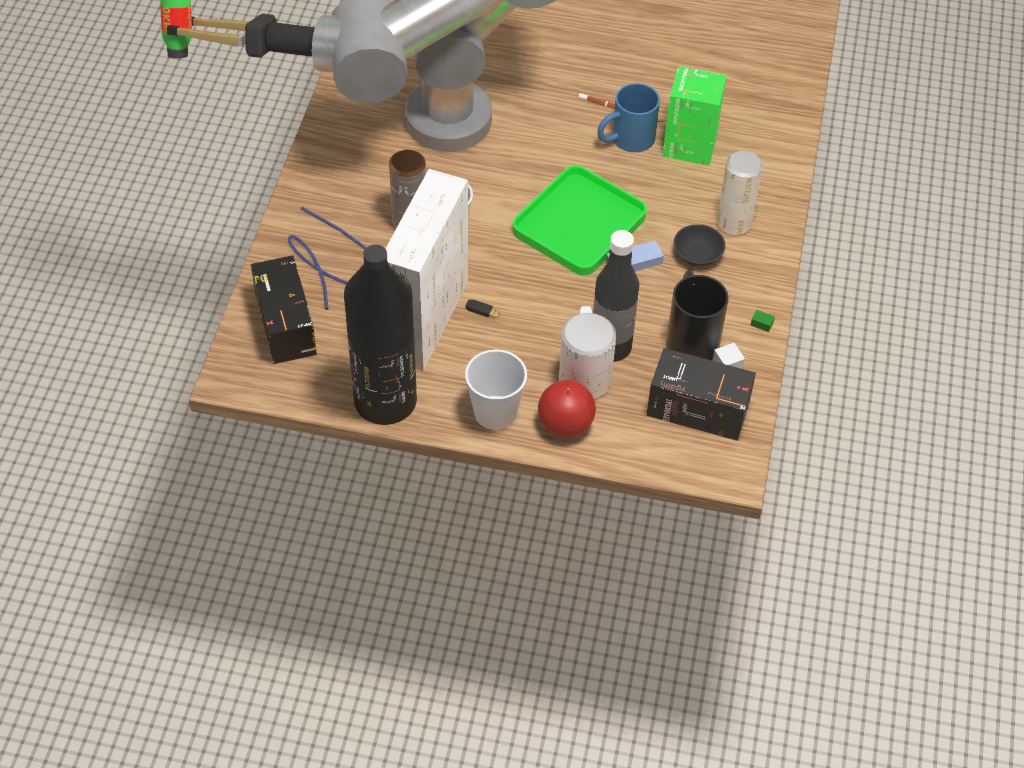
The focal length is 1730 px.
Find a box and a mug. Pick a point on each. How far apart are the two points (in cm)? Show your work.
Box: at (700, 394), depth ≈ 233.4 cm
Mug: at (697, 315), depth ≈ 248.0 cm
Offset across the image ≈ 11.3 cm
Depth offset = 248.0 − 233.4 = 14.6 cm
Total distance = √(offset across the image² + depth offset²) = √(11.3² + 14.6²) = 18.5 cm
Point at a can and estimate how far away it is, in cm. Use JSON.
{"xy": [404, 180], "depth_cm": 249.3}
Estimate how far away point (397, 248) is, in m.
2.288
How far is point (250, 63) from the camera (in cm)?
382.4
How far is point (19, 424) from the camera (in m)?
3.239
